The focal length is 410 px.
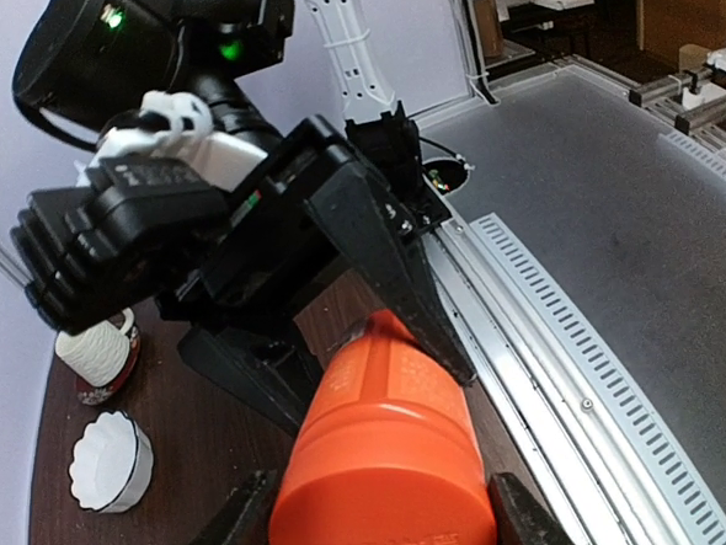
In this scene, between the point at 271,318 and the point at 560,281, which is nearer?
the point at 271,318

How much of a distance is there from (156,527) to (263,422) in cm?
18.8

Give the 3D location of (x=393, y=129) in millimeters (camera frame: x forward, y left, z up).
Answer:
(480, -36, 172)

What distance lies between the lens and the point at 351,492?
2.88 inches

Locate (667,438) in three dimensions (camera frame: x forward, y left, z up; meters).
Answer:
(0.275, -0.267, -0.145)

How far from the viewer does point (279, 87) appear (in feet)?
2.131

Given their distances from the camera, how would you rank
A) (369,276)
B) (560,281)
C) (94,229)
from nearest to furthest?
1. (94,229)
2. (369,276)
3. (560,281)

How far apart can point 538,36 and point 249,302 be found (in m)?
1.275

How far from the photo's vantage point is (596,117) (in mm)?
597

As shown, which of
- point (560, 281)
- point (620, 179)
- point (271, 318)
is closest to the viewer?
point (271, 318)

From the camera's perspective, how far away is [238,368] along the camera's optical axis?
142mm

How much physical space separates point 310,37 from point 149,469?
0.673m

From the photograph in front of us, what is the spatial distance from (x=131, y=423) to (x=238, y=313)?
1.309 ft

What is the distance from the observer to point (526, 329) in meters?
0.399

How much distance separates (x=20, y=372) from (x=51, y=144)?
1.403ft

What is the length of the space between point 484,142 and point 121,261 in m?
0.654

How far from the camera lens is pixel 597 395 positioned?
32.7cm

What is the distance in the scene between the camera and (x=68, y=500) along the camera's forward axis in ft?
1.412

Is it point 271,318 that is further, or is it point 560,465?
point 560,465

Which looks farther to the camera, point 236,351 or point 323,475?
point 236,351

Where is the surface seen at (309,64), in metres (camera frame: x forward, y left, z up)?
(0.637, 0.092, 0.351)

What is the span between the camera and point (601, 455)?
29.2 centimetres

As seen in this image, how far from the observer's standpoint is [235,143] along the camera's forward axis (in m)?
0.127
